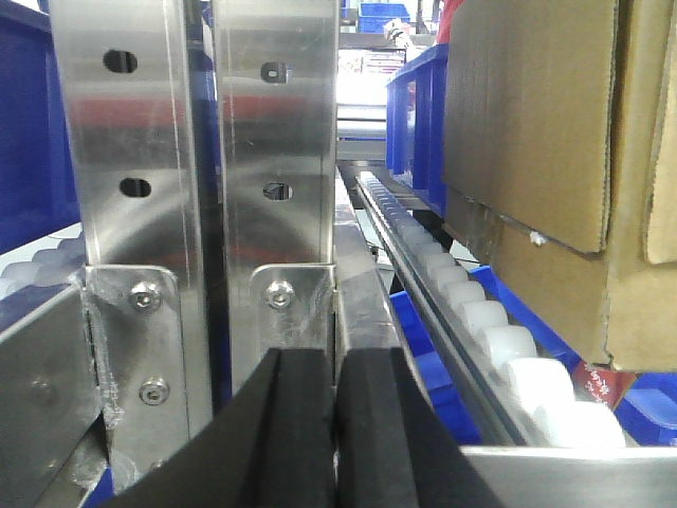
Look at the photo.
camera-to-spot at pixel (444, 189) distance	52.7 centimeters.
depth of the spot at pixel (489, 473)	12.6 centimeters.
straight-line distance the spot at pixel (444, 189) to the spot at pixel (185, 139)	35.9 centimeters.
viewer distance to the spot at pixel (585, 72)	23.7 centimeters.
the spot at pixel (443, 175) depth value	53.0 centimeters.
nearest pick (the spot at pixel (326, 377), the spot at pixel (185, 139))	The spot at pixel (326, 377).
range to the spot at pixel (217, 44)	20.0 centimeters.
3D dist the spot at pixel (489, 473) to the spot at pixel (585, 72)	18.7 centimeters.
